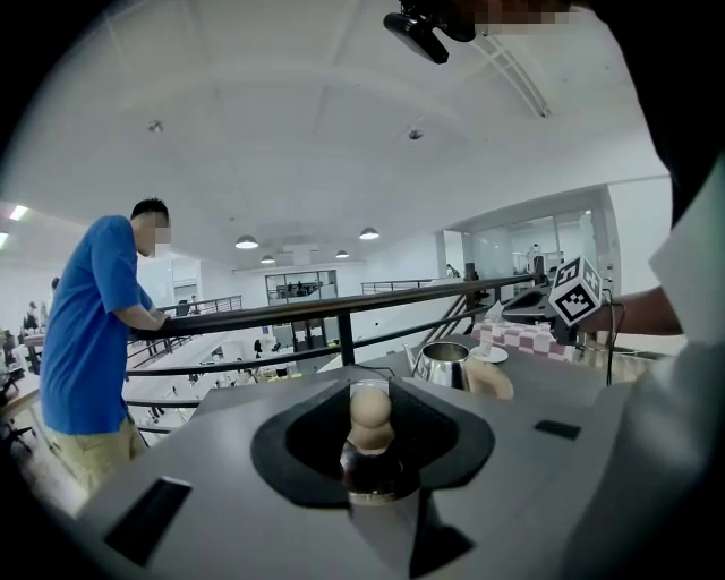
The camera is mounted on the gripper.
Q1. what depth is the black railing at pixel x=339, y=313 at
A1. 75.6 centimetres.

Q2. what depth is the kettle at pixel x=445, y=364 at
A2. 28.3 centimetres.

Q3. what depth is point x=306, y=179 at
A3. 335.8 centimetres.

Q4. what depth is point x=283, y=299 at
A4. 624.8 centimetres.

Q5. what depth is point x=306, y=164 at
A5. 290.0 centimetres.

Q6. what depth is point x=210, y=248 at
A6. 415.1 centimetres.

